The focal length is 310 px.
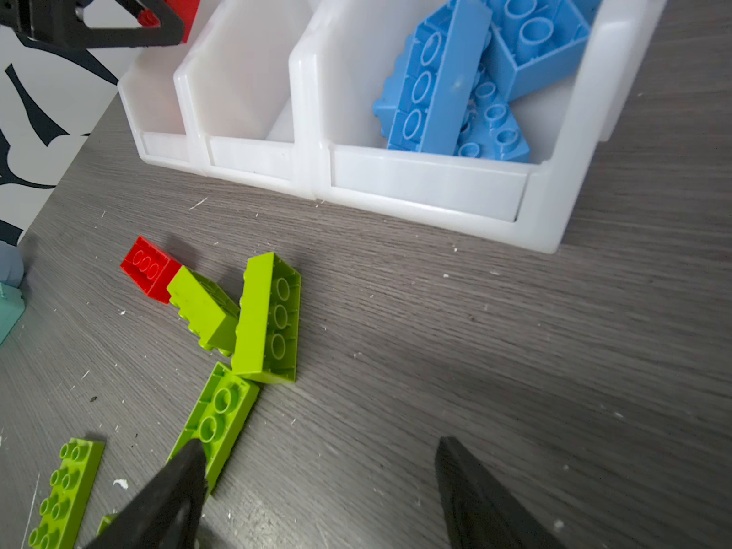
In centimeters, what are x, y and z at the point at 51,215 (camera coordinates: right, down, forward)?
(-49.3, -8.7, 42.0)

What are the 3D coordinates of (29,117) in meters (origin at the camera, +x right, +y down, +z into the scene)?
(-0.585, -0.258, 0.461)

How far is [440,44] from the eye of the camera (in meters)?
0.15

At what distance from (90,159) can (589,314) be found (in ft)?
2.11

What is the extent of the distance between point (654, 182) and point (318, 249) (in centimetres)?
16.2

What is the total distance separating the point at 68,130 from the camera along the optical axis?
0.51 metres

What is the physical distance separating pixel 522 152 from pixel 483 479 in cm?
12.9

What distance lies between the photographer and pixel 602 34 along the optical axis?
96mm

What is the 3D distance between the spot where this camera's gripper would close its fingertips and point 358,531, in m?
0.07

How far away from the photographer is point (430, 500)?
129mm

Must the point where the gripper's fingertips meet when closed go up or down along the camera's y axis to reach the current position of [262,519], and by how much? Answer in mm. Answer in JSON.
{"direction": "down", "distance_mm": 62}

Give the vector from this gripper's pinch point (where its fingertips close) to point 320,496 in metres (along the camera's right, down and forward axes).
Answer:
(-0.007, 0.046, 0.049)

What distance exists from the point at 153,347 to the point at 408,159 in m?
0.23

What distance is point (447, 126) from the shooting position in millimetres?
148

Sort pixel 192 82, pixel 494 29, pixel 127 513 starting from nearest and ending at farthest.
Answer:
1. pixel 127 513
2. pixel 494 29
3. pixel 192 82

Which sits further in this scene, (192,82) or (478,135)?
(192,82)

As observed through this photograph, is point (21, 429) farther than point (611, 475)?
Yes

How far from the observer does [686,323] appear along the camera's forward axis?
0.417 ft

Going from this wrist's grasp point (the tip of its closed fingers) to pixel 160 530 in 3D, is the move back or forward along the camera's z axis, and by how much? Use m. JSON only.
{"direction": "back", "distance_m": 0.036}

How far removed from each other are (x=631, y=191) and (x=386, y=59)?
5.34 inches

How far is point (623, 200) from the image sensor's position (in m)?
0.15

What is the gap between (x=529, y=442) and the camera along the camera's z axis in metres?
0.13

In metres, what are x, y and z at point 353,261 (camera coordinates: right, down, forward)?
(-0.009, -0.007, 0.186)

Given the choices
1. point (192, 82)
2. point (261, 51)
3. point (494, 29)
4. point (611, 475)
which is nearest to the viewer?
point (611, 475)

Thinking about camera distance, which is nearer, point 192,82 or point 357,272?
point 357,272

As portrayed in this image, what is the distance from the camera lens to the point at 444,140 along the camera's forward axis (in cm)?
14.8

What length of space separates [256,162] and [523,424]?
0.20 m
